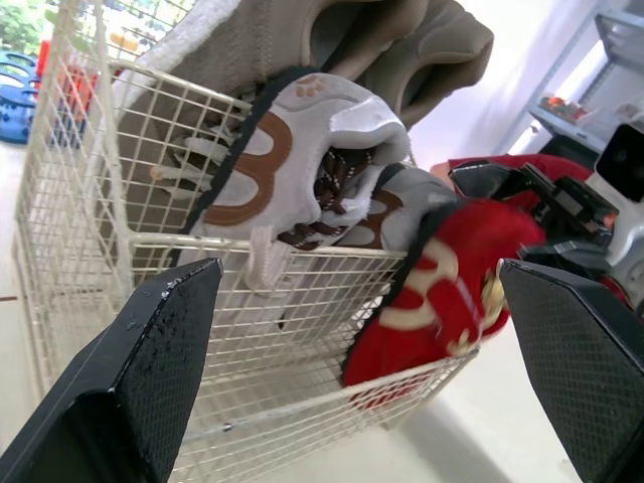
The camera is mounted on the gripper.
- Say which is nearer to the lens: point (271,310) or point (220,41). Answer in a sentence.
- Pretty sure it's point (220,41).
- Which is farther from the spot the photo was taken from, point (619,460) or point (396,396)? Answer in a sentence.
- Point (396,396) is further away.
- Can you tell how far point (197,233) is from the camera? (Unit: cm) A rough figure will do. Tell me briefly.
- 19 centimetres, roughly.
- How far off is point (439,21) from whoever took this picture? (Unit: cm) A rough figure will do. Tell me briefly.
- Maybe 25 centimetres.
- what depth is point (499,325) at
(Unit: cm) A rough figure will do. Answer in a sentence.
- The depth is 24 centimetres.
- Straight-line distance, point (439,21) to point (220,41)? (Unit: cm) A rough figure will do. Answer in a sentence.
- It's about 14 centimetres.
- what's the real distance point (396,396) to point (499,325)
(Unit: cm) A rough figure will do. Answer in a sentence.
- I get 9 centimetres.
